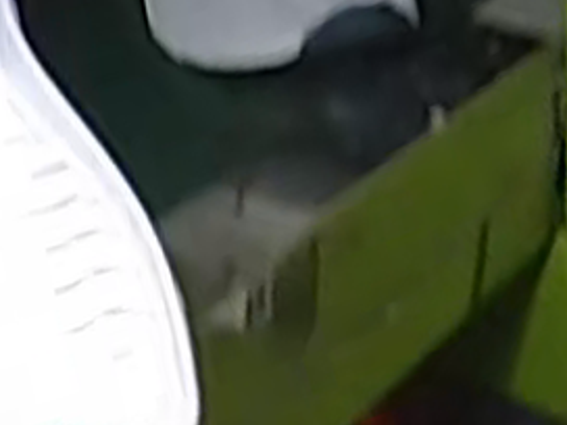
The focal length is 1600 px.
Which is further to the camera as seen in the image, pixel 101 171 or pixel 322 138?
pixel 322 138

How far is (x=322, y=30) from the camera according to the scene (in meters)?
0.549

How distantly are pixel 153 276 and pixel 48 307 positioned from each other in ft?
0.077

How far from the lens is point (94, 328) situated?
0.336m

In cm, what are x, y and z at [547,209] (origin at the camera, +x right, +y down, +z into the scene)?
(9.8, -0.1, 60.2)

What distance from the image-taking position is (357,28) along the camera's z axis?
0.549m

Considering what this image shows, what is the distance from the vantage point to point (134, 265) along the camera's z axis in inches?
13.59

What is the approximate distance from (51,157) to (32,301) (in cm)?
4.4

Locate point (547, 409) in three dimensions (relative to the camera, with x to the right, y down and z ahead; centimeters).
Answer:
(10.5, 7.8, 64.8)

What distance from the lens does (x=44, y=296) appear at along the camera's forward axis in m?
0.339

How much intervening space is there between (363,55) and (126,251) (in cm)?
23.3

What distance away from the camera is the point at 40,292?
0.340 metres

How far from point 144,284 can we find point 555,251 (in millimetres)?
300

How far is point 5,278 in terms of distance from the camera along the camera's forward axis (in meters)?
0.341

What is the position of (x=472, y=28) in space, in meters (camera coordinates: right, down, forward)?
(0.067, -0.065, 0.567)

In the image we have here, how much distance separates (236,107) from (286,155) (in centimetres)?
2.6

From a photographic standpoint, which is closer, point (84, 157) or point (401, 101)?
point (84, 157)

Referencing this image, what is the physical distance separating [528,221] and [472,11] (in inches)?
3.28

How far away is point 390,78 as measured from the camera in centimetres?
55.5

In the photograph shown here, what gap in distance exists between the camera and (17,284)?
34.0 centimetres
